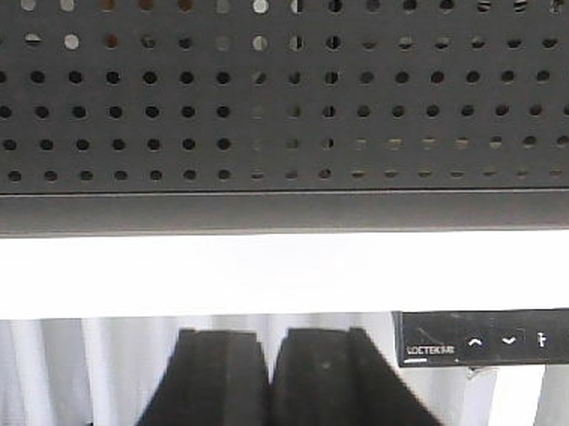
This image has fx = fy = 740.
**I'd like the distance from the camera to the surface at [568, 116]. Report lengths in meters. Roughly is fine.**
It's about 0.35 meters away.

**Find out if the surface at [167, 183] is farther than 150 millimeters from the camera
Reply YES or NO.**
YES

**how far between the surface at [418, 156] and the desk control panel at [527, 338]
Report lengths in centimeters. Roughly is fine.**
Just about 10 centimeters.

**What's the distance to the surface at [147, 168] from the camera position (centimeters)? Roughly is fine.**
Roughly 35 centimeters.

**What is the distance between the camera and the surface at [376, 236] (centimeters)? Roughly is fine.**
I'd estimate 37 centimeters.

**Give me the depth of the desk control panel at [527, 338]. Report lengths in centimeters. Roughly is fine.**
Around 37 centimeters.

